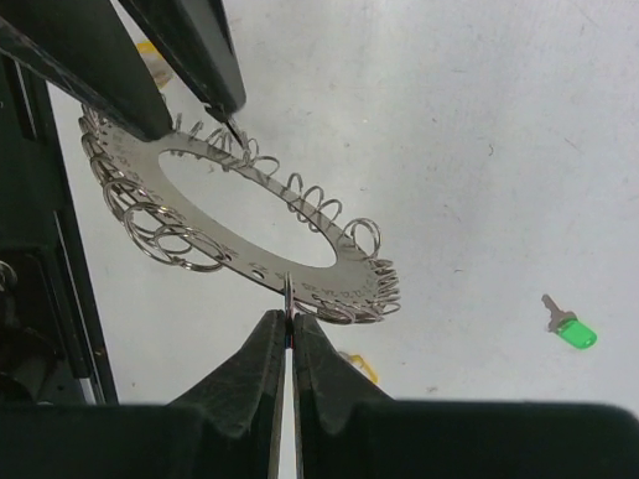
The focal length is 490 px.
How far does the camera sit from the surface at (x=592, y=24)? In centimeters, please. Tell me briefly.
33.4 centimeters or so.
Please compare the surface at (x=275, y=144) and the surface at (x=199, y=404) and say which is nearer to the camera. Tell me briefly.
It's the surface at (x=199, y=404).
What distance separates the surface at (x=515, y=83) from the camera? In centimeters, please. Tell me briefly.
Somewhere near 34.9 centimeters.
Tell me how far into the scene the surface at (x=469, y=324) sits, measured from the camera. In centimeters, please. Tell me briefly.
The surface at (x=469, y=324) sits about 45.7 centimeters away.
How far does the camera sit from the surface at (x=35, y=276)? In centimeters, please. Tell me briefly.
Looks like 38.6 centimeters.
